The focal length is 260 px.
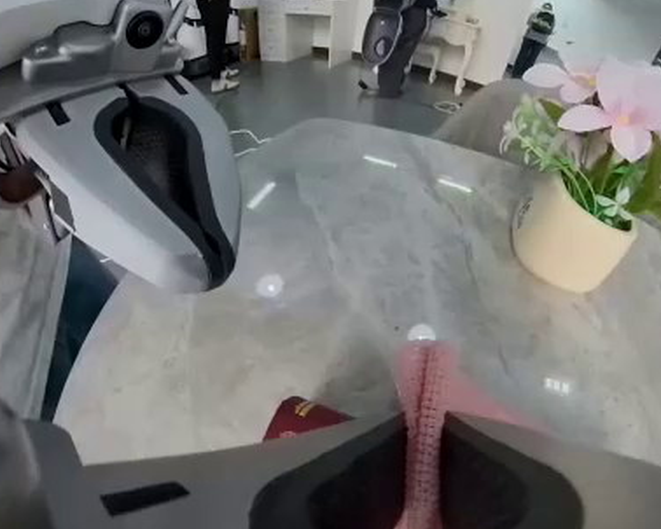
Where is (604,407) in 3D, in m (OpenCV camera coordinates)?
(0.199, 0.113, 0.111)

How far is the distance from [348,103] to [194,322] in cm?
252.2

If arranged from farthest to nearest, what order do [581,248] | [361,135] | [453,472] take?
[361,135], [581,248], [453,472]

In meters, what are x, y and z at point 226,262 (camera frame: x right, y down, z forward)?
(-0.041, -0.001, 0.109)

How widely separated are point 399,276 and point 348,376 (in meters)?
0.086

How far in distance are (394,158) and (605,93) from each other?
23.8 cm

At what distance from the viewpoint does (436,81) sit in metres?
2.681

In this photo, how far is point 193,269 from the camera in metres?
0.102

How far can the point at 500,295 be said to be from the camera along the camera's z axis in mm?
182

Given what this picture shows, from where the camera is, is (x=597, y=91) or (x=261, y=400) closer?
(x=597, y=91)

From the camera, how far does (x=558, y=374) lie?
0.136 meters

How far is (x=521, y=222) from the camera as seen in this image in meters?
0.198

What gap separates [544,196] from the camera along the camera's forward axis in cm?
16.9

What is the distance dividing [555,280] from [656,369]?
5.90 inches

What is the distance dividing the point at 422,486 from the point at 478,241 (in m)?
0.207

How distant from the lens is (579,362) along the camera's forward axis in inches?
5.37

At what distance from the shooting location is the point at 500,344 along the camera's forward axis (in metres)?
0.158

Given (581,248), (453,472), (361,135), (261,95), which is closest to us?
(453,472)

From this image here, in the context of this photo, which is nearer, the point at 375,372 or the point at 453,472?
the point at 453,472

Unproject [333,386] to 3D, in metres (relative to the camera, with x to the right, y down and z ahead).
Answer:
(-0.002, 0.076, 0.159)

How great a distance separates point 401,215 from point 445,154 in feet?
0.461

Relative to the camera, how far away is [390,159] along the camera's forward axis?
30.0cm

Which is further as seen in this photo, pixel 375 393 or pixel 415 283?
pixel 415 283
